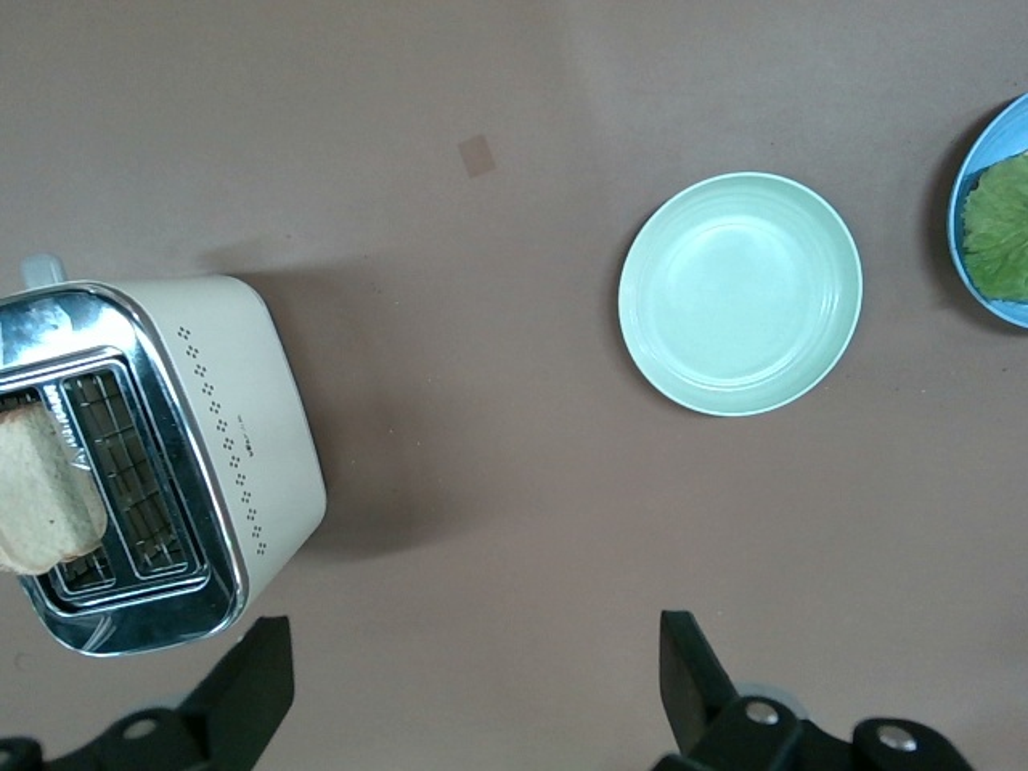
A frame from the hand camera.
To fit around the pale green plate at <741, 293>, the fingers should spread 199 millimeters.
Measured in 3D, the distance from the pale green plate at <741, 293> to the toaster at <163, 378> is 438 millimeters.
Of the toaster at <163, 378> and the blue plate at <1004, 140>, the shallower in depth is the toaster.
